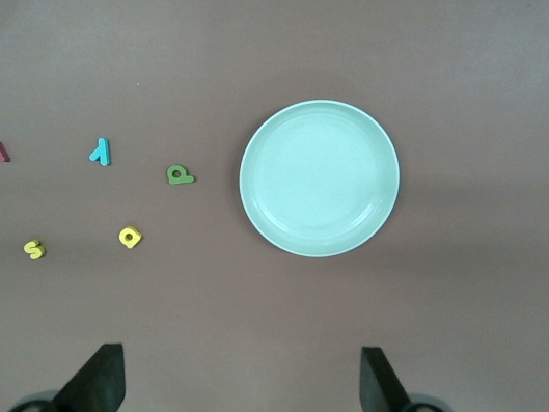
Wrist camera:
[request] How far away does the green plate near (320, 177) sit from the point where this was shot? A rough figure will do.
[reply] 52 centimeters
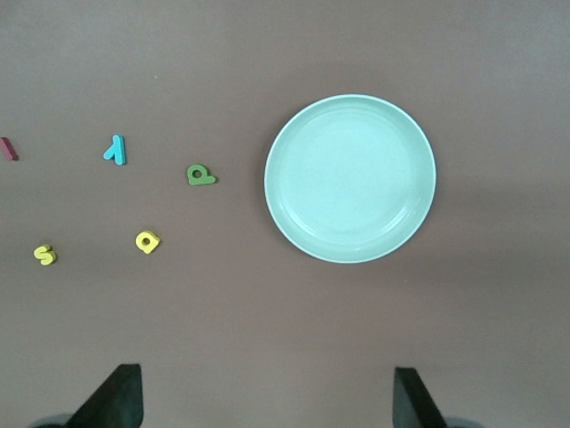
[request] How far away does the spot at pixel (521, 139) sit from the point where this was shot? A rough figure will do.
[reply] 50 centimeters
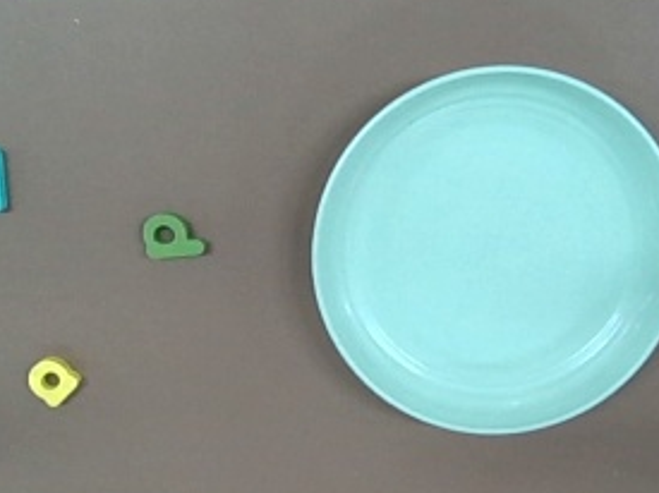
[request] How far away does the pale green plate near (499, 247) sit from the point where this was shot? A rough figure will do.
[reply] 51 centimeters
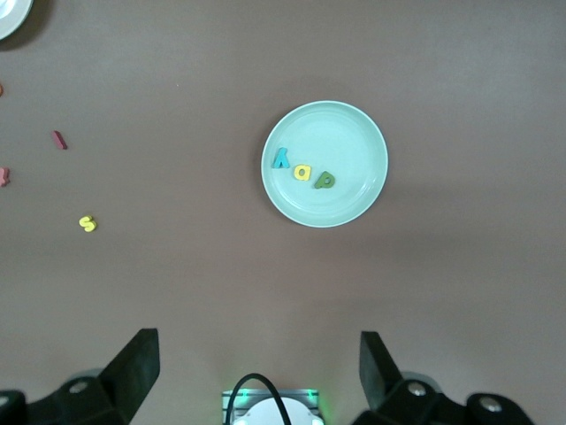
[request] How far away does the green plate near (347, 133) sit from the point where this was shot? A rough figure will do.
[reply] 54 centimeters
